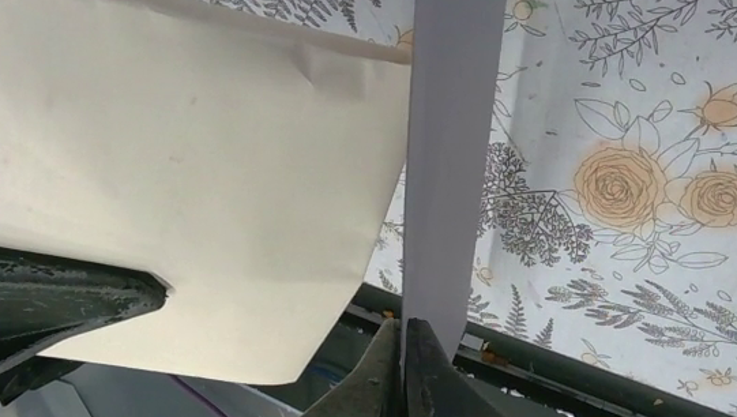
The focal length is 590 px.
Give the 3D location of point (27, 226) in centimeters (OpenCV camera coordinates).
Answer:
(-7.1, 0.4, 12.8)

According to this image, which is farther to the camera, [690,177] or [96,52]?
[690,177]

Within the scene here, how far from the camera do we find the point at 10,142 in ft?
0.375

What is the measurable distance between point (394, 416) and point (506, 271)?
0.239m

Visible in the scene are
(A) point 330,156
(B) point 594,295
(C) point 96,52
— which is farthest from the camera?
(B) point 594,295

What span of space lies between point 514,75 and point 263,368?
0.168m

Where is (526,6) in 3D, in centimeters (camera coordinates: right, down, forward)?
(6.7, -8.5, 25.1)

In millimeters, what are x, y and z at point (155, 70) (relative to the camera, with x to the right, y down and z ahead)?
(-38, -25, 112)

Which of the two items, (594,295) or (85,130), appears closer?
(85,130)

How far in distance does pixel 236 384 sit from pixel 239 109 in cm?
46.8

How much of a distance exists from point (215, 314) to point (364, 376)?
7.3 centimetres

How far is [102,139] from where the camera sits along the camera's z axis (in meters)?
0.117

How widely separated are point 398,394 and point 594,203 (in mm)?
204

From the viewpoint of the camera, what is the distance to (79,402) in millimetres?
803

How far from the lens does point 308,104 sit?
0.121 meters

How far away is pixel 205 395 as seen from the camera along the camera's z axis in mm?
580

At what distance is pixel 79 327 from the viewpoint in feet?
0.490

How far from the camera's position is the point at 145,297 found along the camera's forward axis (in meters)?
0.144

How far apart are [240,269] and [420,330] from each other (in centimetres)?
4.9

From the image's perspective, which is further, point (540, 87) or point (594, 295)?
point (594, 295)

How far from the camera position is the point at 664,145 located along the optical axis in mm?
242

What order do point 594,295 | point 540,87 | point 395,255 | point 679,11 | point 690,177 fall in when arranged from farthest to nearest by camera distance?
point 395,255, point 594,295, point 540,87, point 690,177, point 679,11

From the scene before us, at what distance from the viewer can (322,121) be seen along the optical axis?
124 millimetres
